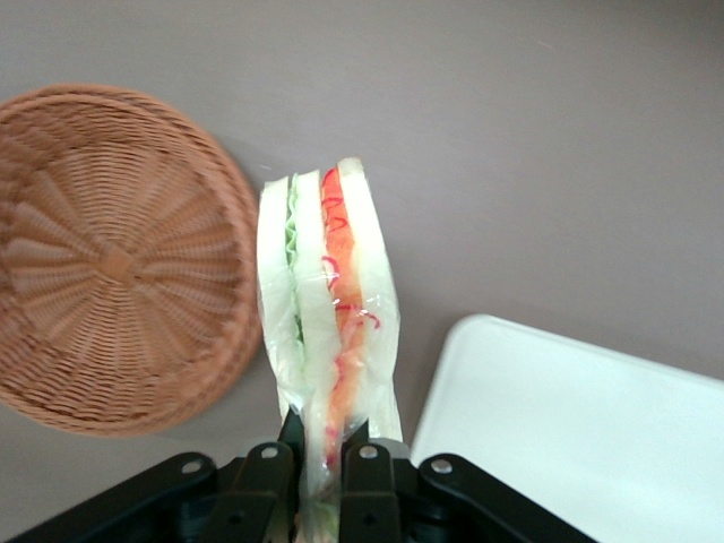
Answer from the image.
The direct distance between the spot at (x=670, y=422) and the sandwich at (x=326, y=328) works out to 43.8cm.
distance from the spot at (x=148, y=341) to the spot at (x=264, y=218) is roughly 28.9cm
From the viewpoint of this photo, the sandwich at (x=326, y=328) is 15.0cm away.
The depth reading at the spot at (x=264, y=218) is 18.1cm.
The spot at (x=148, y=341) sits 40.7cm from the camera.
